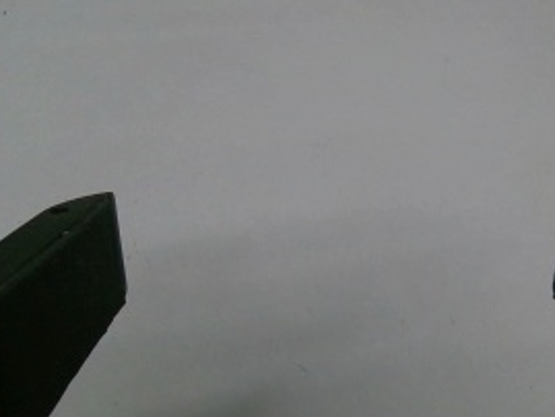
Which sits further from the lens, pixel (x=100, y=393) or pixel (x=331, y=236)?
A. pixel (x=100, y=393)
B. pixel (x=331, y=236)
B. pixel (x=331, y=236)
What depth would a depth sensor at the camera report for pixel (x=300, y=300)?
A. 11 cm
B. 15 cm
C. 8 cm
B. 15 cm
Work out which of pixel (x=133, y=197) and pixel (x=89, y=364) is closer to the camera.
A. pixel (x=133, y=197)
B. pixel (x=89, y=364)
B. pixel (x=89, y=364)
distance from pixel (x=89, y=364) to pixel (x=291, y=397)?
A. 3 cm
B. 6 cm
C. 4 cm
B. 6 cm
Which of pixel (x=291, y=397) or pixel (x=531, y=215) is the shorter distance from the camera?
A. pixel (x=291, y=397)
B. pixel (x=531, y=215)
A. pixel (x=291, y=397)
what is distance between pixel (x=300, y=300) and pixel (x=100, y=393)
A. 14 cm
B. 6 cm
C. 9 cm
B. 6 cm
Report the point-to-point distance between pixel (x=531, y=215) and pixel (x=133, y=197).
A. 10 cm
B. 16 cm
B. 16 cm
